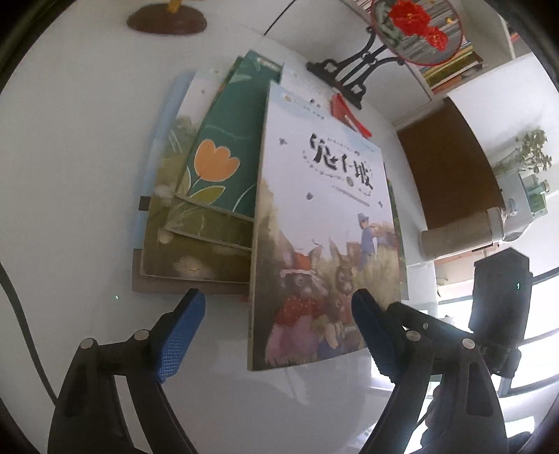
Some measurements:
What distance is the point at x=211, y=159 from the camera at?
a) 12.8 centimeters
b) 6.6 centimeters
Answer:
a) 12.8 centimeters
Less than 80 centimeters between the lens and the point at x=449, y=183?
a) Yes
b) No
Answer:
a) Yes
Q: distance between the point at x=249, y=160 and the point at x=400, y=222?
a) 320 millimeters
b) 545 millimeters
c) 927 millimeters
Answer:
a) 320 millimeters
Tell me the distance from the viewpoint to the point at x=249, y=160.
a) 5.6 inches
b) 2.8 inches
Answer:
a) 5.6 inches
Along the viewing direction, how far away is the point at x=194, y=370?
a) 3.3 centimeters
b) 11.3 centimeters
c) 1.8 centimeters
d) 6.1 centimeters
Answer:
b) 11.3 centimeters
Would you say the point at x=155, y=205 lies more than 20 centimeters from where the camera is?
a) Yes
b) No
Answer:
b) No
